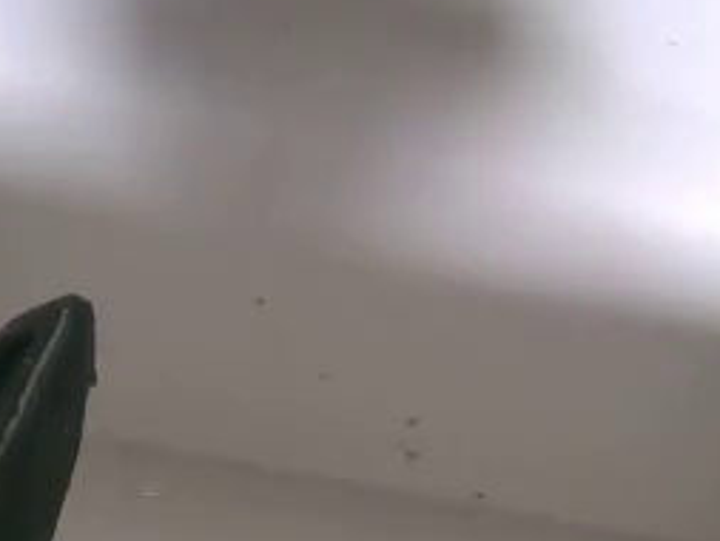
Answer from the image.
- From where this photo was taken, how far away is point <123, 240> (centimetres)? Roughly is fine. Leave out the unit.
= 29
- Depth reading at point <365, 172> (centimetres)? Roughly is fine. Leave out the unit.
= 29
- Quick check: how far is point <365, 172> from point <690, 266> (centimetres)? Roughly is fine. Leave out the unit.
= 11
- Tell me the distance from the viewpoint to point <527, 300>. I need it in centimetres. Roughly is fine. Leave out the unit.
= 29
- Next, the distance between the drawer at <416, 411> and point <607, 269>. I need it in centimetres. Roughly is fine. Leave out the unit.
= 8
- camera to point <690, 266> distance pls
I need it in centimetres. Roughly is fine. Leave out the unit.
= 29
- Find the distance between the drawer at <416, 411> and the camera. I need it in centimetres. Roughly is fine. Leave out the unit.
= 29
- distance from camera to point <399, 146> (centimetres)? Roughly is fine. Leave out the unit.
= 29
